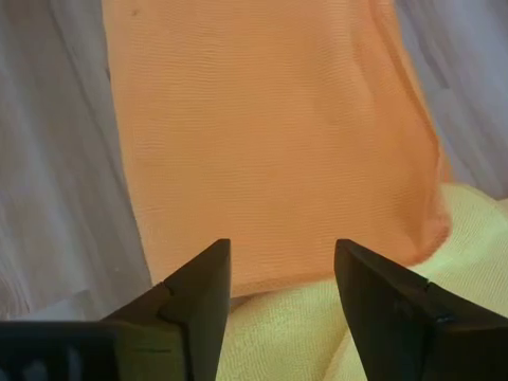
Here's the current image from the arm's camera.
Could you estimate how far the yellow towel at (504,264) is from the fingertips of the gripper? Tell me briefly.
About 176 mm.
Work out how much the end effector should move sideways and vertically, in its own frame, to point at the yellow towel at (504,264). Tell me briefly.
Shift 143 mm to the right and 58 mm down.
